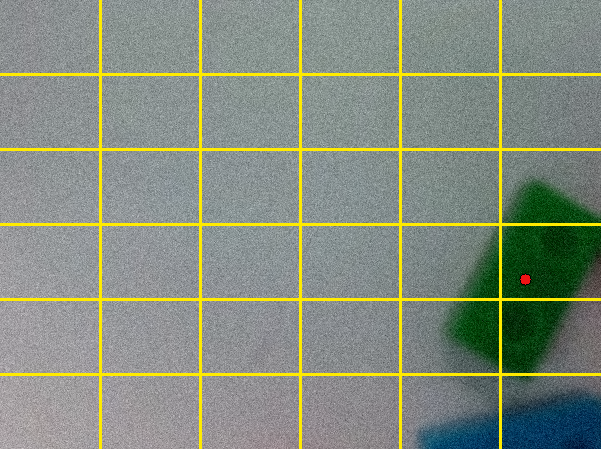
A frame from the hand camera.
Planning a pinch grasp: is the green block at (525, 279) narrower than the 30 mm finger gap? yes
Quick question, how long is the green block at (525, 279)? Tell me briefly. 31 mm, roughly.
